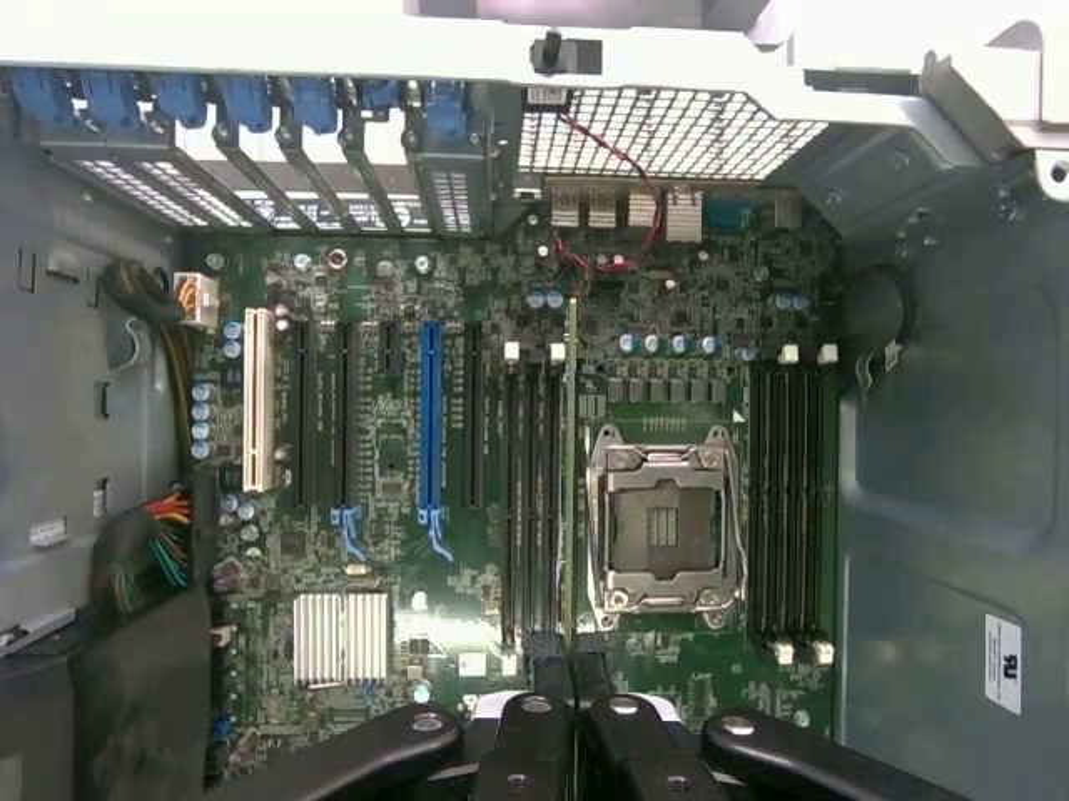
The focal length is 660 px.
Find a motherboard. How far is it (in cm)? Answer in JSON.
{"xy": [476, 446], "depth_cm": 32.4}
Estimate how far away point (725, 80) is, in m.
0.18
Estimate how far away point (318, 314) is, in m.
0.32
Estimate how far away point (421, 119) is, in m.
0.21
